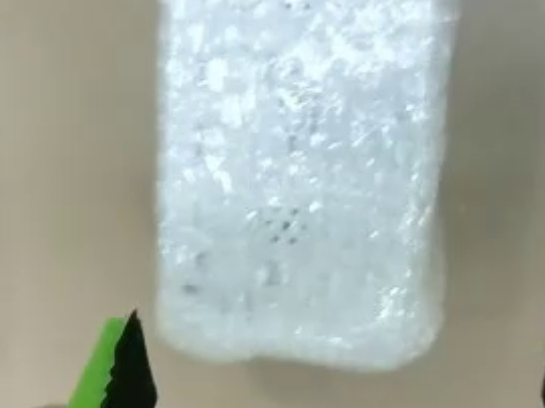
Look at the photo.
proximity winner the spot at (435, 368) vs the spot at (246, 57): spot at (246, 57)
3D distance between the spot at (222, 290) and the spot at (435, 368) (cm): 9.8
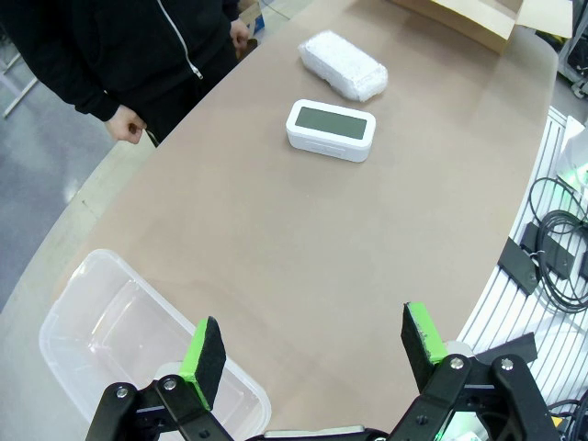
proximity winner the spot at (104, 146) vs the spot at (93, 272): spot at (93, 272)
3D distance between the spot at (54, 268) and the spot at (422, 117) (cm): 185.7
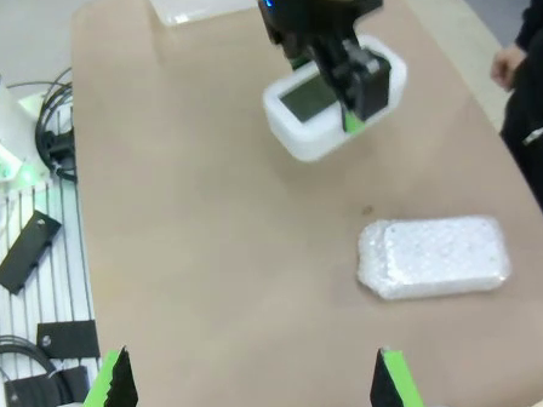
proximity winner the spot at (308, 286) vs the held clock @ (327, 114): held clock @ (327, 114)
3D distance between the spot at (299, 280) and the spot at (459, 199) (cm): 23.6
